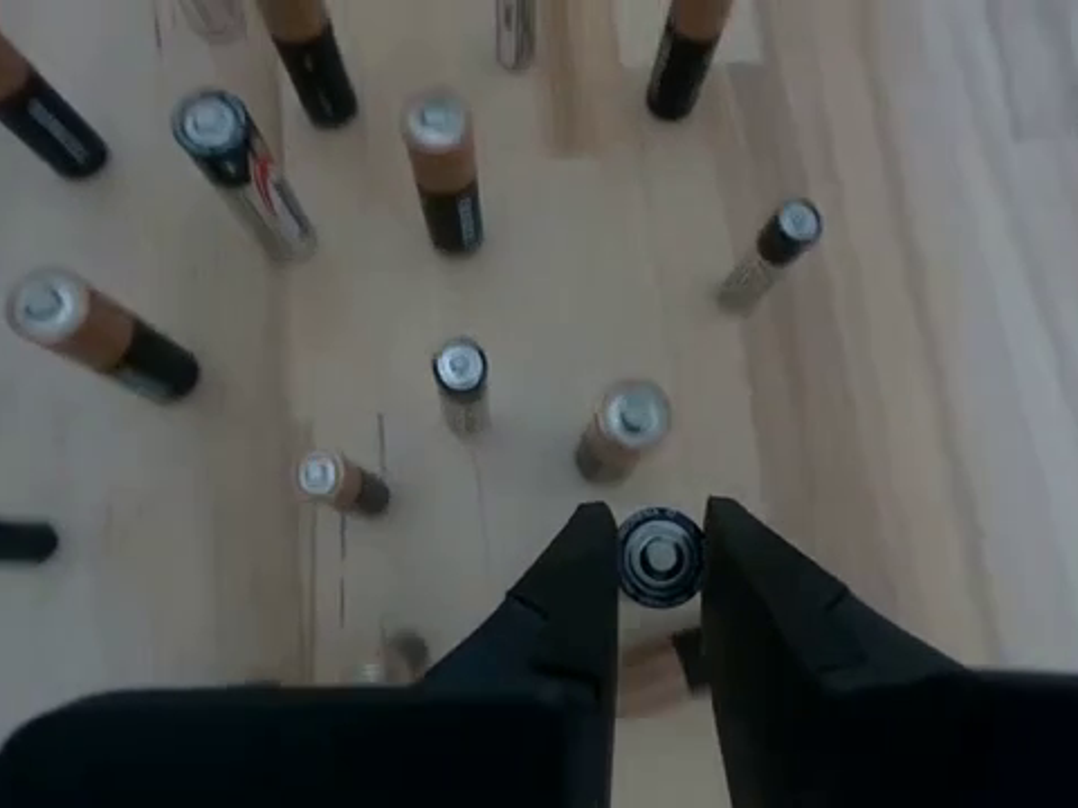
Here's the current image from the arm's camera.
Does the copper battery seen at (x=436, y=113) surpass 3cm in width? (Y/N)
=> N.
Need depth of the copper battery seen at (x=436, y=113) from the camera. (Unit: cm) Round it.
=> About 14cm from the camera.
